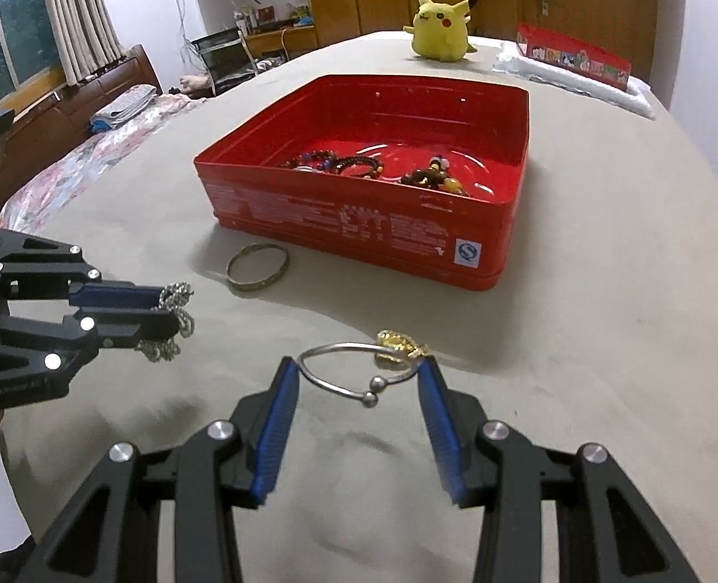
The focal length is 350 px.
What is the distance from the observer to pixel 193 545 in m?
0.043

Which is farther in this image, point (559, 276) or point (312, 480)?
point (559, 276)

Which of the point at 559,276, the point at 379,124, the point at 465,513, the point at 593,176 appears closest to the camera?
the point at 465,513

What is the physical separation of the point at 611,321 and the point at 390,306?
14.9cm

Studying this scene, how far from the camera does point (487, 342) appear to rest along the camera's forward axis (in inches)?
7.34

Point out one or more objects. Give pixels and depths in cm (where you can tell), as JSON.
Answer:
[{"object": "metal bangle", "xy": [257, 266]}, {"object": "white cloth", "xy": [589, 85], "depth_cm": 46.3}, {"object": "bed", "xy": [95, 139], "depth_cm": 157.7}, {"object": "silver open bangle", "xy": [351, 369]}, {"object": "yellow plush toy", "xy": [441, 31], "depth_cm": 54.6}, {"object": "gold charm", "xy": [399, 346], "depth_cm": 18.8}]

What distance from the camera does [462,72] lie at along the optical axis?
0.544m

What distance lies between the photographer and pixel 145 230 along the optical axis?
1.022 ft

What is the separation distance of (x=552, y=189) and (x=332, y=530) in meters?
0.318

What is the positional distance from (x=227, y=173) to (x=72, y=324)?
6.35 inches

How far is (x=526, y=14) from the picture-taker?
164.1 centimetres

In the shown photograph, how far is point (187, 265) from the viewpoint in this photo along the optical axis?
262 mm

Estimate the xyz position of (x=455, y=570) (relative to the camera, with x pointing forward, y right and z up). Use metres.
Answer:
(0.110, 0.043, -0.124)

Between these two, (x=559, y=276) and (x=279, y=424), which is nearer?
(x=279, y=424)

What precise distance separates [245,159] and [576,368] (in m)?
0.325

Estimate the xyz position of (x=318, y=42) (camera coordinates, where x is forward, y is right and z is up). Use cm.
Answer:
(204.4, -30.4, 183.8)

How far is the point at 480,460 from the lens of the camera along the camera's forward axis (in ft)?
0.233

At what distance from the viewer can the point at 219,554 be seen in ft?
0.142
